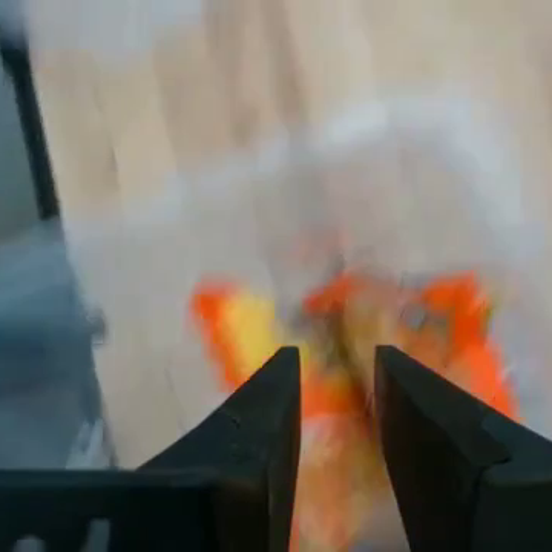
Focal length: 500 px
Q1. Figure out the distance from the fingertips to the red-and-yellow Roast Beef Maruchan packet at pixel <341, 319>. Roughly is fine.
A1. 18 centimeters

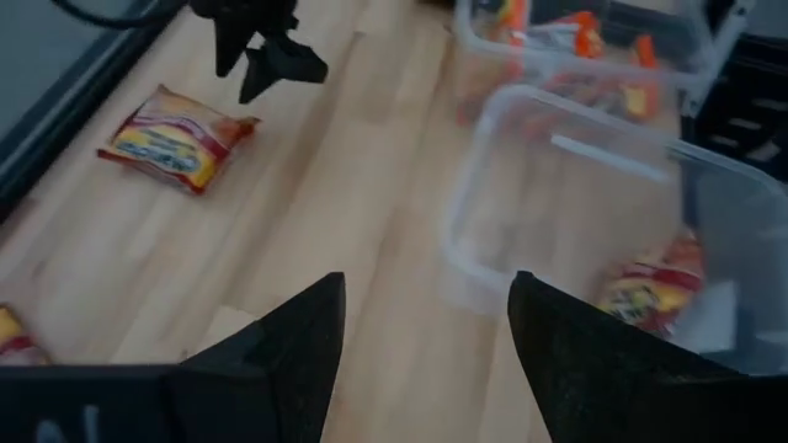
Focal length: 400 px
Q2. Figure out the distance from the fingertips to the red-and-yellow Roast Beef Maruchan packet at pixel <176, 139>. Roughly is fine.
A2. 42 centimeters

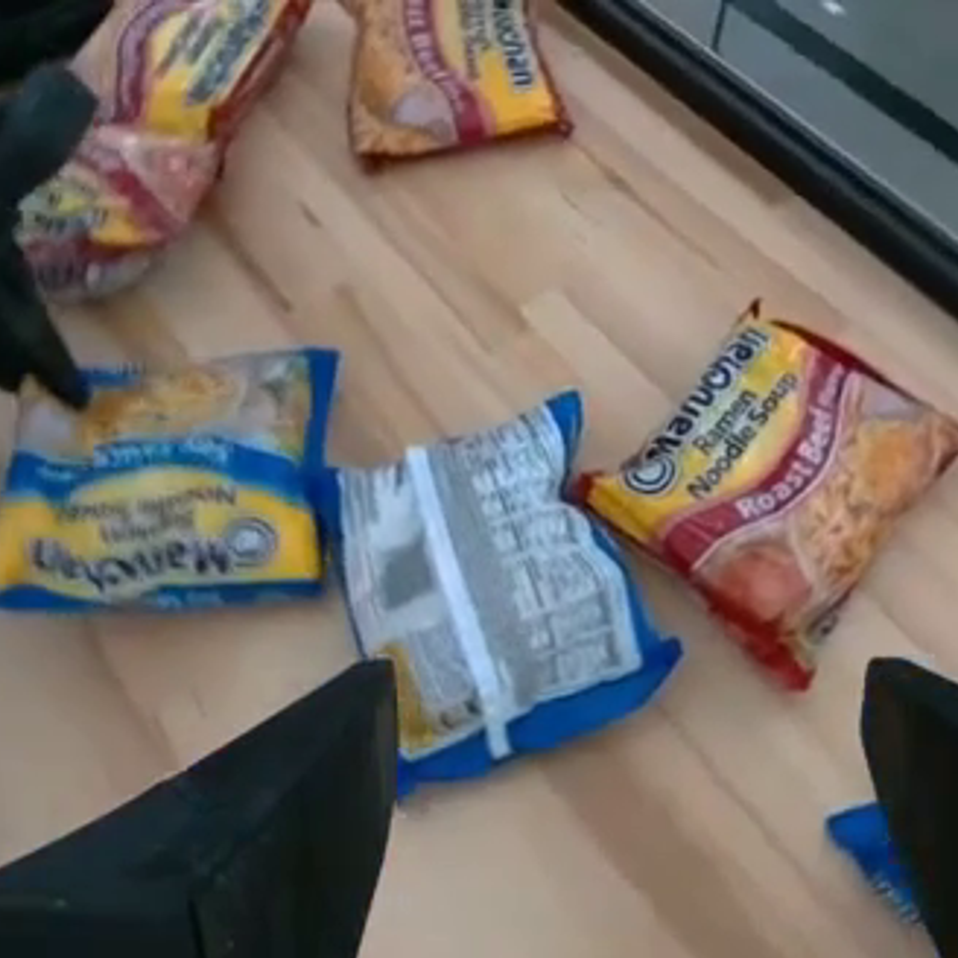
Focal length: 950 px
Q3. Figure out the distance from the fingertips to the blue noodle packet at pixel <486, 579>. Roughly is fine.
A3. 23 centimeters

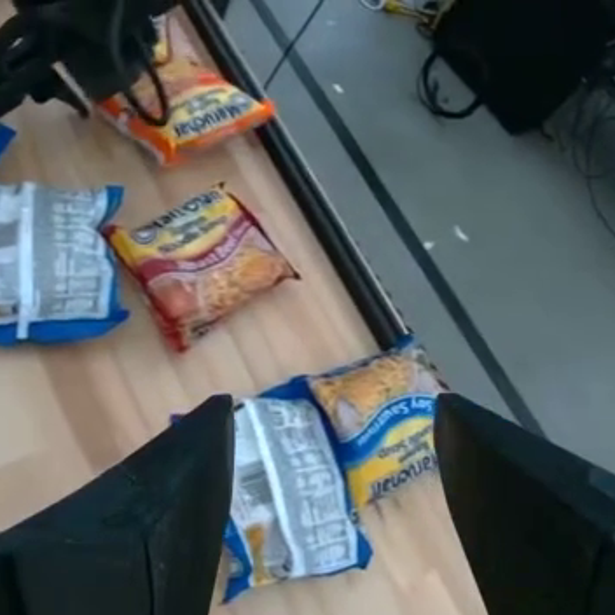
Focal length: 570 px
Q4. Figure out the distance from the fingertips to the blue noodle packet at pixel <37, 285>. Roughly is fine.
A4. 33 centimeters

